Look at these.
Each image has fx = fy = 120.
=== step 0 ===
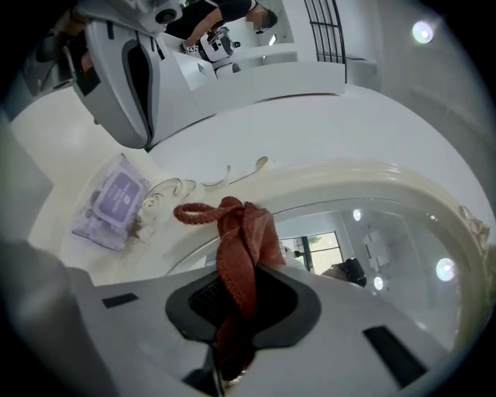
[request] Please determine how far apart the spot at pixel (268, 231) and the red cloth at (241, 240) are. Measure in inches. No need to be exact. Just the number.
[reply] 1
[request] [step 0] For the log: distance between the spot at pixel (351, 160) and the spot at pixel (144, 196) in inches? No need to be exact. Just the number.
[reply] 15
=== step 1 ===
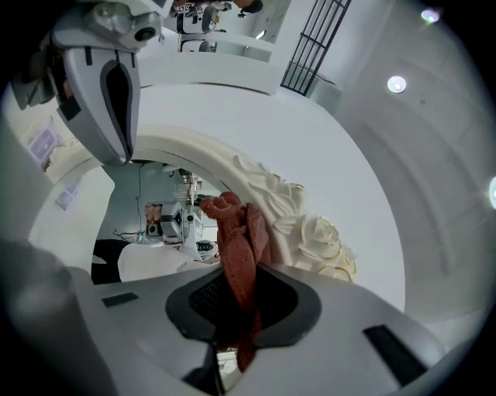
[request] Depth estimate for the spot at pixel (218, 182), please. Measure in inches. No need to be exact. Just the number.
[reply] 7
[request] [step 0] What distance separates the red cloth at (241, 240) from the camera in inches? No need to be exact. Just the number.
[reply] 4
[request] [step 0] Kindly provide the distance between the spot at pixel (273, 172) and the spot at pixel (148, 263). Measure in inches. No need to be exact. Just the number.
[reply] 9
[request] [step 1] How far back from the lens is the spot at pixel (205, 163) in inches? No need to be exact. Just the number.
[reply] 6
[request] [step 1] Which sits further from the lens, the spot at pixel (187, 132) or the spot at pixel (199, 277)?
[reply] spot at pixel (187, 132)
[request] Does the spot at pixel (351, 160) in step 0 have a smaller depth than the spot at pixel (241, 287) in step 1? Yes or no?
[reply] No
